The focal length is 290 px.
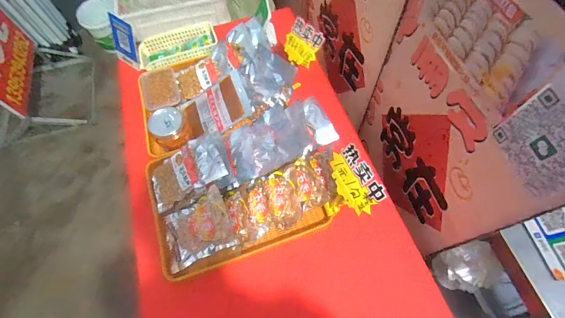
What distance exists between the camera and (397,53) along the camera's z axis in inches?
29.76

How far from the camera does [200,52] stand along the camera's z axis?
3.315 feet

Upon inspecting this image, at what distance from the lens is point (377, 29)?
80.2cm

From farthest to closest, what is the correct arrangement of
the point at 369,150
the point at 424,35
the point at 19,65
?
the point at 19,65 > the point at 369,150 > the point at 424,35

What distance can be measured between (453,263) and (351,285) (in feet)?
1.160

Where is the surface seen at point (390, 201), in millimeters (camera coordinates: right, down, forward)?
(295, 117, 801)

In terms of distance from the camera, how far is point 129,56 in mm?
1055

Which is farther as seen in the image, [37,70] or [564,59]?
[37,70]

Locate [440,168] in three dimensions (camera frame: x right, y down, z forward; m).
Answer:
(0.371, 0.024, 0.690)

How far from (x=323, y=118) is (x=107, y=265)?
4.241 ft

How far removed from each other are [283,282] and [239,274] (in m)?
0.124

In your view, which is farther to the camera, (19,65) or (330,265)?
(19,65)

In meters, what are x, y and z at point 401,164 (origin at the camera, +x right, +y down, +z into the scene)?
(0.360, 0.016, 0.886)

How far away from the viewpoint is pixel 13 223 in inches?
63.60

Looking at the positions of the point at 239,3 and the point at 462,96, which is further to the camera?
the point at 239,3

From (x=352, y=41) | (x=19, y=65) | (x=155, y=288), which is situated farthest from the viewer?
(x=19, y=65)

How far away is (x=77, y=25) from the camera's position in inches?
80.65

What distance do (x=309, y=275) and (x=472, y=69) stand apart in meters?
0.626

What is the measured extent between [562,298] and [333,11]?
100.2 cm

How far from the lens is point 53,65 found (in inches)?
80.02

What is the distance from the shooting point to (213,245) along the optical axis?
732mm

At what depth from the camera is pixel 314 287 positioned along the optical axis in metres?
0.807

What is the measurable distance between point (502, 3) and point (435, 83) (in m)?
0.209
